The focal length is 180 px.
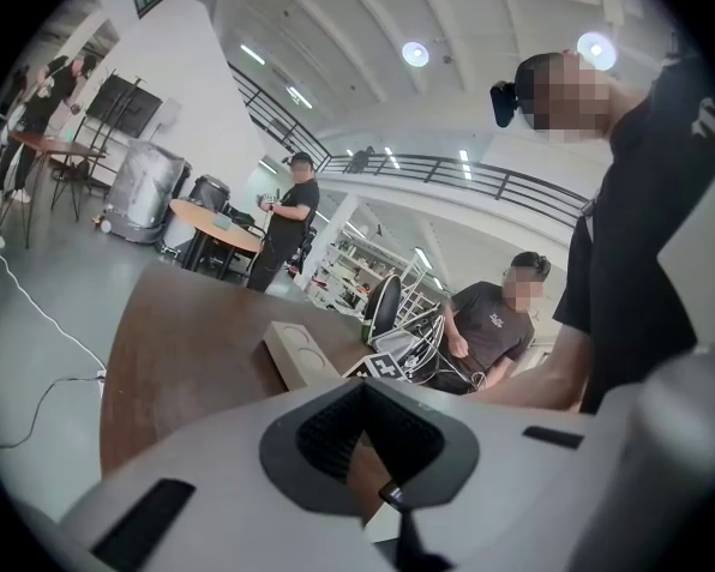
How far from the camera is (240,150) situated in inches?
100.68

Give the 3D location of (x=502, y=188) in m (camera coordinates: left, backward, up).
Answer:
(-2.120, -2.047, 1.434)

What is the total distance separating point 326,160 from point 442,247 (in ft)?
14.712

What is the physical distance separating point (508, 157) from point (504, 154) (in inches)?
4.65

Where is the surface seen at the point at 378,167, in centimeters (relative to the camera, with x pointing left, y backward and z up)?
(-47.3, -366.1, 270.1)

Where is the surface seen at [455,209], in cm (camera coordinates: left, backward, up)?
(-135.2, -221.9, 106.8)

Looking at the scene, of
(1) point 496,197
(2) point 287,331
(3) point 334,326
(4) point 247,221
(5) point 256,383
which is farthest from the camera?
(4) point 247,221

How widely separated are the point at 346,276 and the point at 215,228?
7.279 feet

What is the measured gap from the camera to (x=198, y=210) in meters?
1.309

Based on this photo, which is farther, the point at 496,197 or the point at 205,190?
the point at 496,197

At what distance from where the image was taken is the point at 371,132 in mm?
5170

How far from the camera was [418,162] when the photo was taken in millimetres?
3195

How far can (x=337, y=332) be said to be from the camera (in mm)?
879

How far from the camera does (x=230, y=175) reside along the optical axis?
267.5cm

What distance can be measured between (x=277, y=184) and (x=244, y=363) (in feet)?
21.014

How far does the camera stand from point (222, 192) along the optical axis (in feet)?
7.280

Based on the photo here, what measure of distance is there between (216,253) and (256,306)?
233.5cm

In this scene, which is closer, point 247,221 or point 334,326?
point 334,326

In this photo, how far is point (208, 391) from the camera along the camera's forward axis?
0.244 meters

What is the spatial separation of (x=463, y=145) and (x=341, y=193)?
380.3cm

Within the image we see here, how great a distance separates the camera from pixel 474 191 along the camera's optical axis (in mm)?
2327

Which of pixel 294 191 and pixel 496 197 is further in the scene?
pixel 496 197

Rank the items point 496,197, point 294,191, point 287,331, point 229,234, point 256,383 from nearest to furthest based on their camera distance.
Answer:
point 256,383, point 287,331, point 229,234, point 294,191, point 496,197
